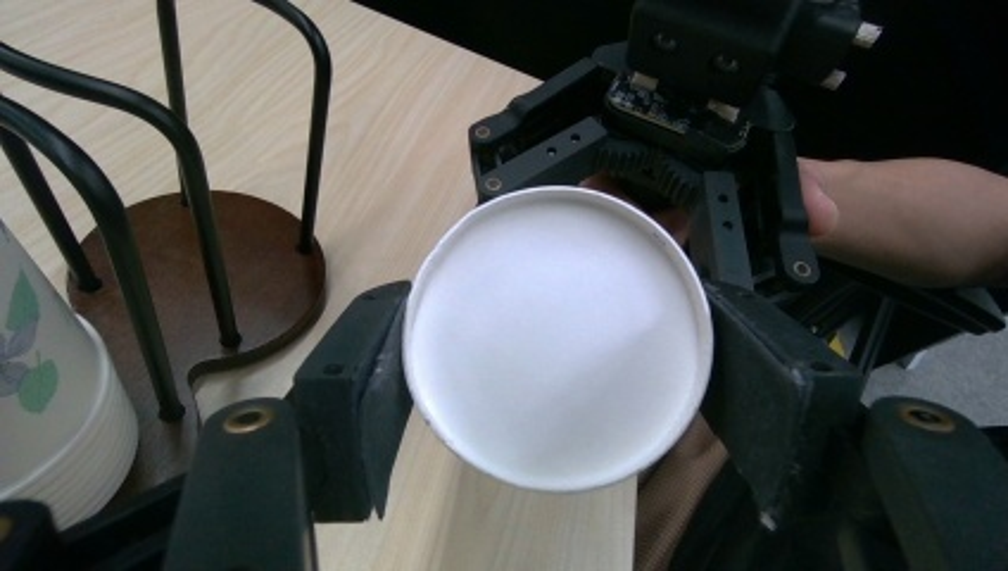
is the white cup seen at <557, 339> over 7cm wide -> No.
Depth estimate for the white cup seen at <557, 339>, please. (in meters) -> I'd say 0.08m.
